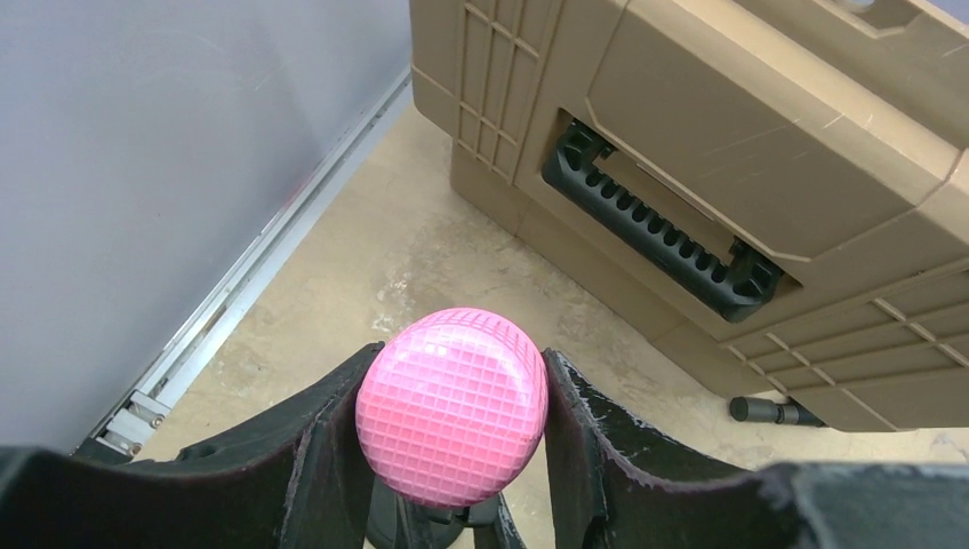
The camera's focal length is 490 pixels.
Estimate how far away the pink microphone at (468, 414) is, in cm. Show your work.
Physical size ≈ 4.0 cm
Edge pixels: (376, 358), (532, 454)
Size in pixels = √((532 − 376)² + (454 − 358)²) = 183 px
Depth = focal length × physical size ÷ size in pixels = 490 × 4.0 ÷ 183 = 10.7 cm
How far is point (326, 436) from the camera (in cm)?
8.7
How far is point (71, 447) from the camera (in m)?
0.461
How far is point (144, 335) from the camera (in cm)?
48.1
